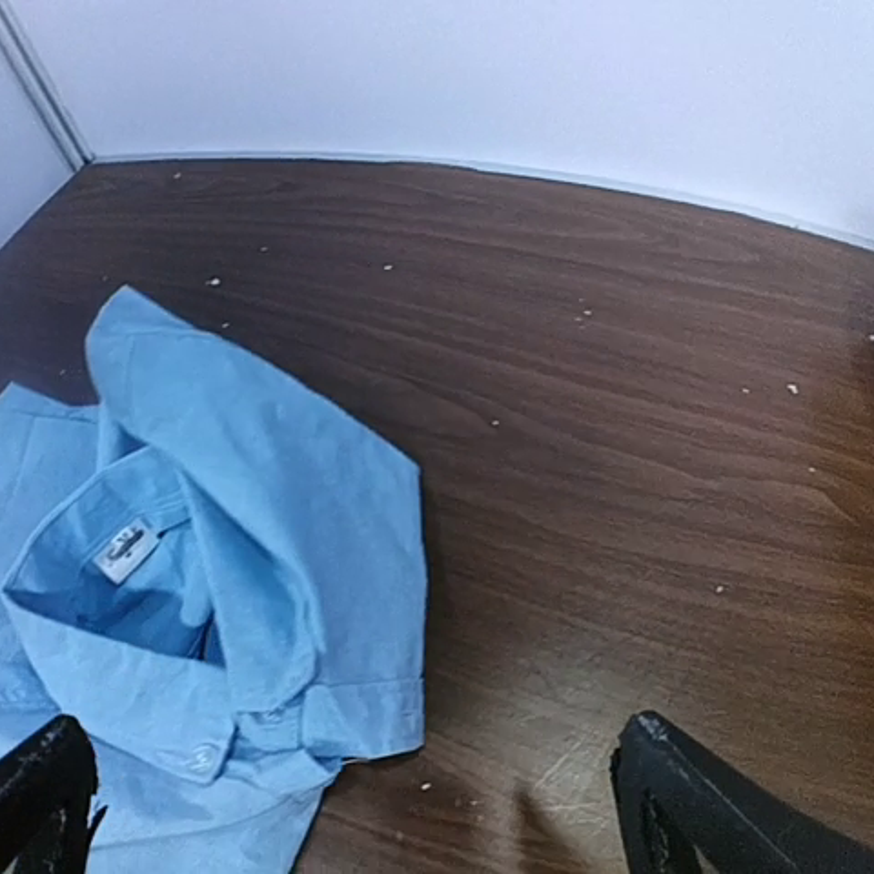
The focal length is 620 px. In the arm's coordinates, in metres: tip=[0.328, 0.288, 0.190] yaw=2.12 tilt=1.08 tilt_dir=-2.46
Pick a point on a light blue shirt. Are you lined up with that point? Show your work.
Light blue shirt: pixel (179, 565)
Going straight down, the gripper lands at: (464, 802)
Gap right in the image ≈ -0.127 m
Gap up in the image ≈ 0.115 m
Image right, in the arm's axes = (cos(yaw), sin(yaw)) = (cos(2.12), sin(2.12)) = (-0.522, 0.853)
Image up, in the arm's axes = (-sin(yaw), cos(yaw)) = (-0.853, -0.522)
Move = gap right × image right + gap up × image up = -0.127 × (-0.522, 0.853) + 0.115 × (-0.853, -0.522) = (-0.032, -0.168) m
Goal = tip + move = (0.328, 0.288) + (-0.032, -0.168) = (0.296, 0.120) m
Length of the move = √((-0.032)² + (-0.168)²) = 0.171 m
Lined up (within 0.02 m)? 0.171 ≥ 0.02, so no
